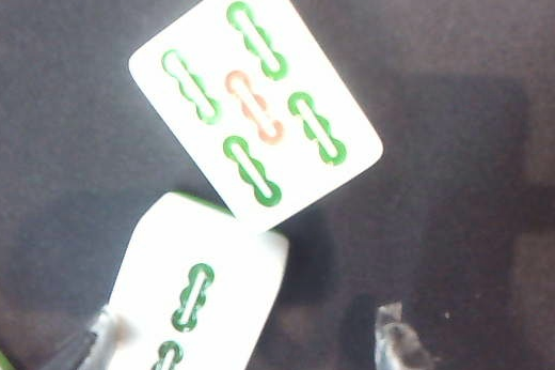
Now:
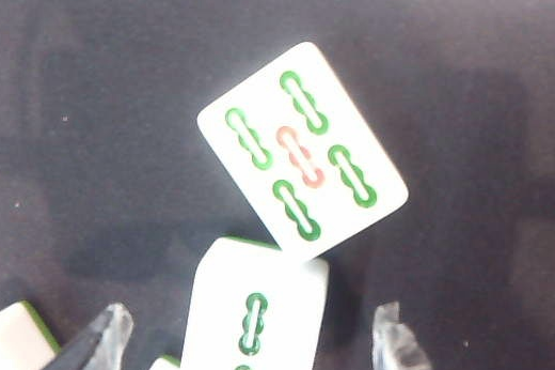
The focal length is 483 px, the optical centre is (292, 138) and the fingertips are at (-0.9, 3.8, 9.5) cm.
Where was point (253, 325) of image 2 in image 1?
[193, 299]
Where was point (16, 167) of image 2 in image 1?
out of view
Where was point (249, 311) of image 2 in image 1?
[190, 283]
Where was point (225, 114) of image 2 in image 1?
[162, 58]
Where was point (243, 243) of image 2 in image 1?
[191, 201]
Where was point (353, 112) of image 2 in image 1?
[317, 50]
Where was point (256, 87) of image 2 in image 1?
[198, 22]
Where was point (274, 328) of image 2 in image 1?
[218, 304]
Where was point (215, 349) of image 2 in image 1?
[145, 322]
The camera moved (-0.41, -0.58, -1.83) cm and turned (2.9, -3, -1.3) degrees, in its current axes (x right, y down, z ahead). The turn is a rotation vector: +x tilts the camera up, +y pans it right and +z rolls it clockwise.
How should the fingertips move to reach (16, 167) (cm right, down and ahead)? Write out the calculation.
Match in image 1: out of view, so can't triangulate
Depth ≈ 14.7 cm
Right of the camera = (x - centre x) × depth / focal length = (16 - 292) × 14.7 / 483 = -8.4 cm
Down from the camera = (y - centre y) × depth / focal length = (167 - 138) × 14.7 / 483 = 0.9 cm
Offset = (right, down, depth) - fingertips = (-8.4, 0.9, 14.7) - (-0.9, 3.8, 9.5) = (-7.5, -2.9, 5.2) cm
Would the fingertips close on that exact spot? no
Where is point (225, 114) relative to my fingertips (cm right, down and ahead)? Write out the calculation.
Match in image 1: (162, 58)
Lens distortion: small
Corrected for the turn = (162, 58) rotated by (-2.9, 3, 1.3) degrees = (191, 81)
Disparity in x = 191 - 225 = -34 px
Pixels from centre = 191 - 292 = -101 px
Depth = (focal length × move right - pixels from centre × move ahead) / disparity = (483 × (-0.41) - (-101) × (-1.83)) / (-34) = (-198.03 - 184.83) / (-34) = -382.86 / (-34) = 11.3 cm
Right of the camera = (x - centre x) × depth / focal length = (225 - 292) × 11.3 / 483 = -1.6 cm
Down from the camera = (y - centre y) × depth / focal length = (114 - 138) × 11.3 / 483 = -0.6 cm
Offset = (right, down, depth) - fingertips = (-1.6, -0.6, 11.3) - (-0.9, 3.8, 9.5) = (-0.7, -4.4, 1.8) cm
Would the fingertips close on that exact spot? no
